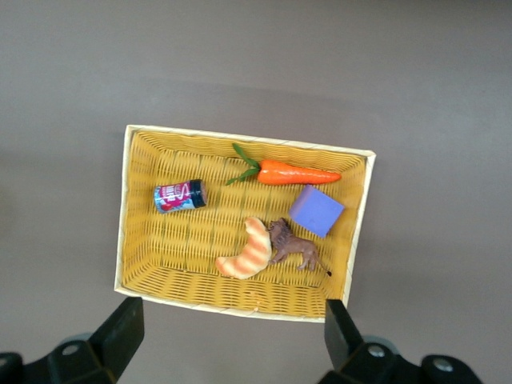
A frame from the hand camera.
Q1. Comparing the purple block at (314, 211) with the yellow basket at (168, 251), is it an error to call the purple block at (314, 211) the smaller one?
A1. no

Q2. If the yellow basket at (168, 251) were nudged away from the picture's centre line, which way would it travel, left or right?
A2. left

